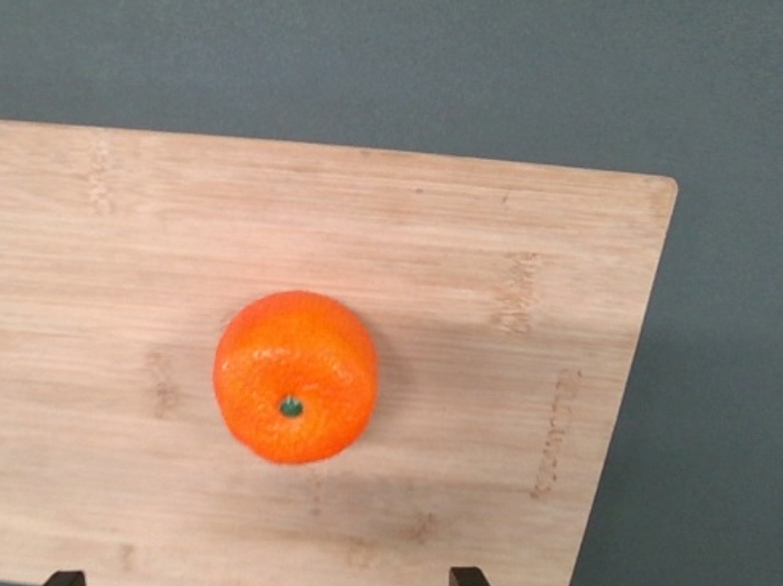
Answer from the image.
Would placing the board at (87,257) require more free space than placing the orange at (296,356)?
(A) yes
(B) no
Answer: A
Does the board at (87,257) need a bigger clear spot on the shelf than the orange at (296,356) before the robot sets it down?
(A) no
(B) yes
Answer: B
